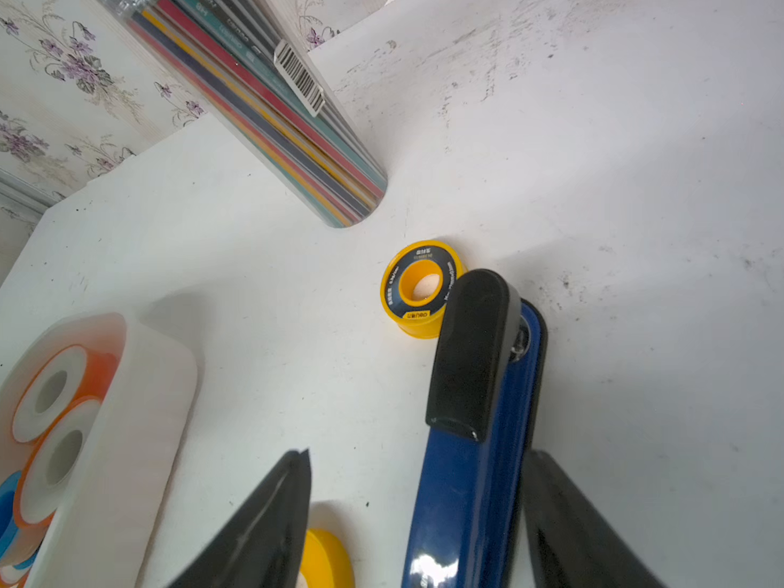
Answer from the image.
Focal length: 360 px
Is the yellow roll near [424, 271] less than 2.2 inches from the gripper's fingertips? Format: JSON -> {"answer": false}
